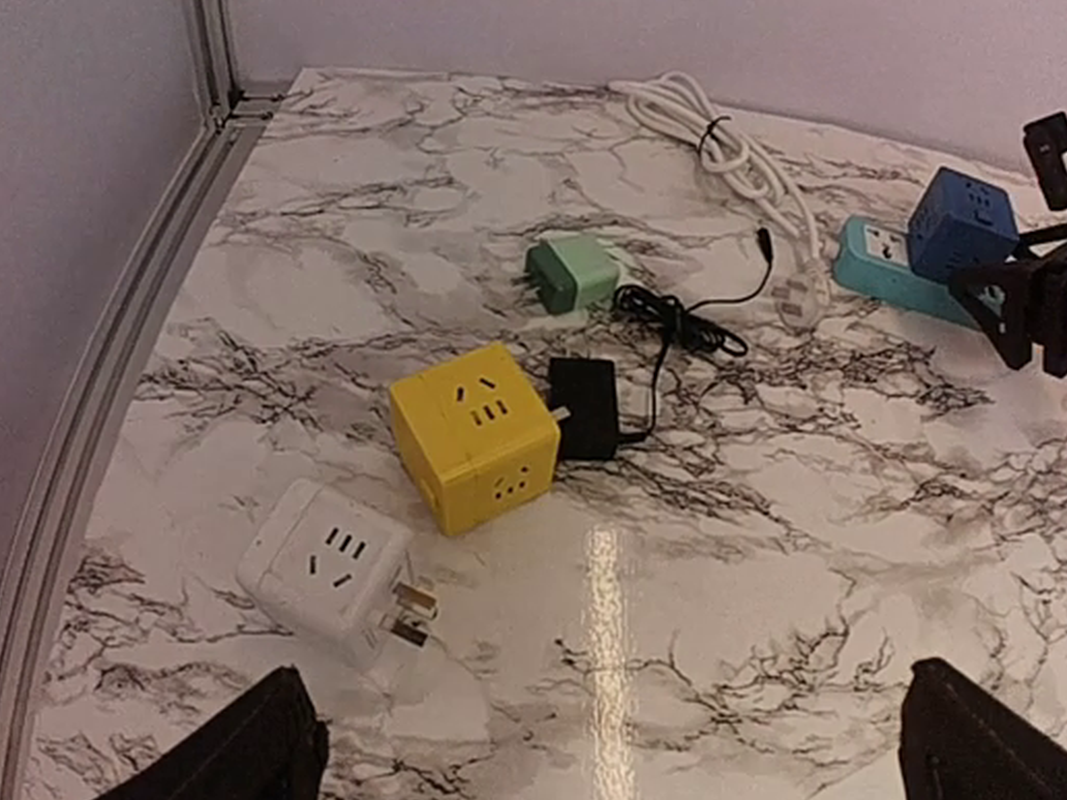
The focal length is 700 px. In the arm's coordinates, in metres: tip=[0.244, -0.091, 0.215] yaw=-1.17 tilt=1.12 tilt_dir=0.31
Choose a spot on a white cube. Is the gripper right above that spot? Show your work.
White cube: at (331, 571)
Where the gripper would land: (524, 788)
Offset right in the image ~ -0.081 m
Offset up in the image ~ 0.073 m
Image right, in the arm's axes = (cos(yaw), sin(yaw)) = (cos(-1.17), sin(-1.17)) = (0.390, -0.921)
Image up, in the arm's axes = (-sin(yaw), cos(yaw)) = (0.921, 0.390)
Move = offset right * image right + offset up * image up = -0.081 * (0.390, -0.921) + 0.073 * (0.921, 0.390) = (0.036, 0.103) m
Goal = tip + move = (0.244, -0.091) + (0.036, 0.103) = (0.280, 0.012) m
Distance to move = sqrt(0.036**2 + 0.103**2) = 0.109 m
Lined up (within 0.02 m)? 0.109 >= 0.02, so no
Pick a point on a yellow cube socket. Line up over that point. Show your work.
Yellow cube socket: at (470, 439)
Where the gripper would land: (524, 788)
Offset right in the image ~ -0.032 m
Offset up in the image ~ 0.139 m
Image right, in the arm's axes = (cos(yaw), sin(yaw)) = (cos(-1.17), sin(-1.17)) = (0.390, -0.921)
Image up, in the arm's axes = (-sin(yaw), cos(yaw)) = (0.921, 0.390)
Move = offset right * image right + offset up * image up = -0.032 * (0.390, -0.921) + 0.139 * (0.921, 0.390) = (0.116, 0.084) m
Goal = tip + move = (0.244, -0.091) + (0.116, 0.084) = (0.360, -0.007) m
Distance to move = sqrt(0.116**2 + 0.084**2) = 0.143 m
Already lined up (within 0.02 m)? 0.143 >= 0.02, so no
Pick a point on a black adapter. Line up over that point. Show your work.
Black adapter: at (590, 404)
Where the gripper would land: (524, 788)
Offset right in the image ~ 0.024 m
Offset up in the image ~ 0.187 m
Image right, in the arm's axes = (cos(yaw), sin(yaw)) = (cos(-1.17), sin(-1.17)) = (0.390, -0.921)
Image up, in the arm's axes = (-sin(yaw), cos(yaw)) = (0.921, 0.390)
Move = offset right * image right + offset up * image up = 0.024 * (0.390, -0.921) + 0.187 * (0.921, 0.390) = (0.182, 0.051) m
Goal = tip + move = (0.244, -0.091) + (0.182, 0.051) = (0.426, -0.040) m
Distance to move = sqrt(0.182**2 + 0.051**2) = 0.189 m
Already lined up (within 0.02 m)? 0.189 >= 0.02, so no
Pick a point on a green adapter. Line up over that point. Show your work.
Green adapter: at (575, 275)
Where the gripper would land: (524, 788)
Offset right in the image ~ 0.014 m
Offset up in the image ~ 0.274 m
Image right, in the arm's axes = (cos(yaw), sin(yaw)) = (cos(-1.17), sin(-1.17)) = (0.390, -0.921)
Image up, in the arm's axes = (-sin(yaw), cos(yaw)) = (0.921, 0.390)
Move = offset right * image right + offset up * image up = 0.014 * (0.390, -0.921) + 0.274 * (0.921, 0.390) = (0.258, 0.094) m
Goal = tip + move = (0.244, -0.091) + (0.258, 0.094) = (0.502, 0.003) m
Distance to move = sqrt(0.258**2 + 0.094**2) = 0.275 m
Already lined up (within 0.02 m)? 0.275 >= 0.02, so no
